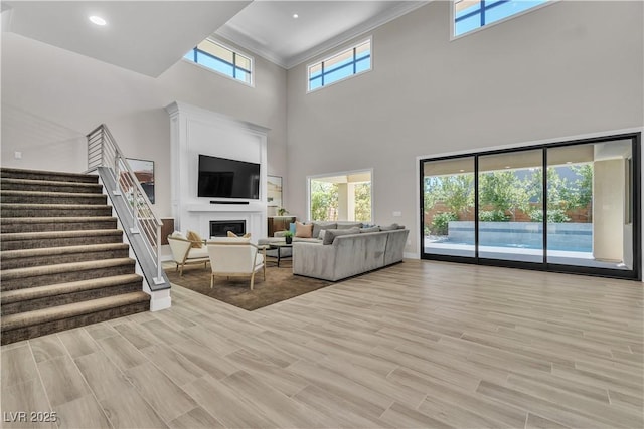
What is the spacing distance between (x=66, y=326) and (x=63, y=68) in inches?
224

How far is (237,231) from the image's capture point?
327 inches

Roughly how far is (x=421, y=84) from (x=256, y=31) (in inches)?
196

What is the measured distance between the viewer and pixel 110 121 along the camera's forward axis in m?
6.45

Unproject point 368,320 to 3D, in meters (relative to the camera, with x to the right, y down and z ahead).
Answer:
(0.50, 1.13, 3.10)

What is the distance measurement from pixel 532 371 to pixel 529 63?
20.2 feet

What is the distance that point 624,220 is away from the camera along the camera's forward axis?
16.7 feet

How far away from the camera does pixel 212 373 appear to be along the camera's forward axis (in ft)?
6.89

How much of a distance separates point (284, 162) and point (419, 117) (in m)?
4.79

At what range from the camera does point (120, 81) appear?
21.7ft

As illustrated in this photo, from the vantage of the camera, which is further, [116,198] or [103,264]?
[116,198]

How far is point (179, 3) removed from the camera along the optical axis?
4.03 m

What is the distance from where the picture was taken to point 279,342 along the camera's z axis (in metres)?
2.61

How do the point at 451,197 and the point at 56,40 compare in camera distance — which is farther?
the point at 451,197

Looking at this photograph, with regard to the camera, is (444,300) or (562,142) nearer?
(444,300)

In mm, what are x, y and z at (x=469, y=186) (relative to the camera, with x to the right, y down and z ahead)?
(3357, -642, 6656)

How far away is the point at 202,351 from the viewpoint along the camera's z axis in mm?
2443

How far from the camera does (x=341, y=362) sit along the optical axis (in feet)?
7.40

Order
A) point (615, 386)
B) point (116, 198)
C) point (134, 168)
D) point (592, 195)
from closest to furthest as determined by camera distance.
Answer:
point (615, 386) < point (116, 198) < point (592, 195) < point (134, 168)

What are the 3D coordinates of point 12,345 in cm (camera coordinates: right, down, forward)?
(-268, 113, 254)

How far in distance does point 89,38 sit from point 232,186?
415cm

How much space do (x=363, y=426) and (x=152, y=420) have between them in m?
1.17

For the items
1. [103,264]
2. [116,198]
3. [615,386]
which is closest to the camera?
[615,386]
